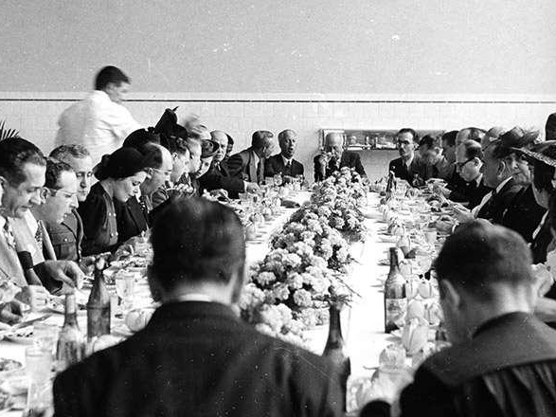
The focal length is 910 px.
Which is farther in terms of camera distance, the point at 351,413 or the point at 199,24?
the point at 199,24

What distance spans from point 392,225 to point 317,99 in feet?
19.6

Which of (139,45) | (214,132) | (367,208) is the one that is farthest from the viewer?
(139,45)

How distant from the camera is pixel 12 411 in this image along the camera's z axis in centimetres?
204

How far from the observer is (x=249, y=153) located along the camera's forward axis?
9769 millimetres

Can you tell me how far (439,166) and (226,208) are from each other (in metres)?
8.28

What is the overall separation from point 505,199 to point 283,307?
3.35m

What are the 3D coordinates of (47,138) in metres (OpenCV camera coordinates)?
(-2.84, -0.86, 11.34)

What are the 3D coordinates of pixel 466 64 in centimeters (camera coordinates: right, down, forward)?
(227, -173, 1097)

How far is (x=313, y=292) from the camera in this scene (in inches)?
109

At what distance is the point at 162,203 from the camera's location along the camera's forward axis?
20.7ft

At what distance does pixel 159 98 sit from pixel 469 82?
12.4 feet

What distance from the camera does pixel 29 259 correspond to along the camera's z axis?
12.7 feet

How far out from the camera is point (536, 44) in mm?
10831

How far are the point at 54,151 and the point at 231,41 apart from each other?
6.35 m

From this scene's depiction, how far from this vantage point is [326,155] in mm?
10021

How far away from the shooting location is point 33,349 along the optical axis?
221cm

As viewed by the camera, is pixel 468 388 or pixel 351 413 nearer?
pixel 468 388

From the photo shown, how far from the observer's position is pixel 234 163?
9.51 m

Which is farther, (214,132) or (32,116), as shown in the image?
(32,116)

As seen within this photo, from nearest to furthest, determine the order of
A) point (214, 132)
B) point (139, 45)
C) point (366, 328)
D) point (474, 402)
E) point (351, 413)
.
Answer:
1. point (474, 402)
2. point (351, 413)
3. point (366, 328)
4. point (214, 132)
5. point (139, 45)

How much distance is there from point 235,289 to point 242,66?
971 cm

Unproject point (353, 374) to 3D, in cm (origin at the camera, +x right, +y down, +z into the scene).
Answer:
(20, 43, 235)
